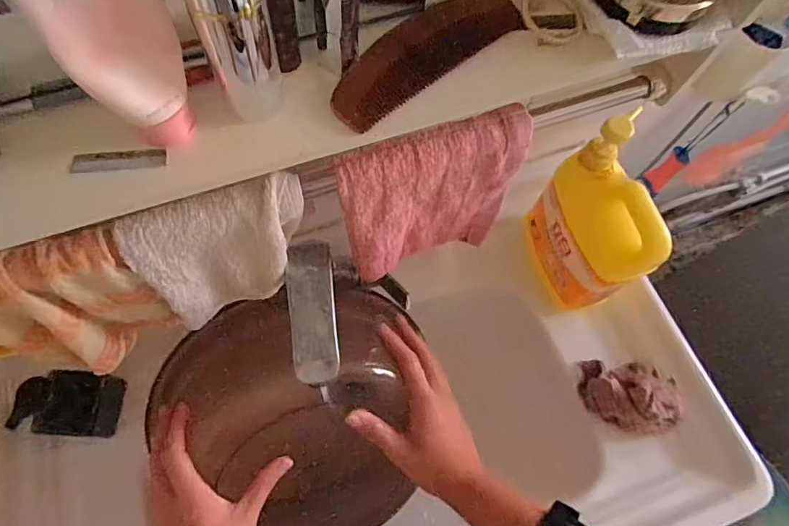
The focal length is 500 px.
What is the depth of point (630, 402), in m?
0.57
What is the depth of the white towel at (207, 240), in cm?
42.3
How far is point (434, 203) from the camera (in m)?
0.46
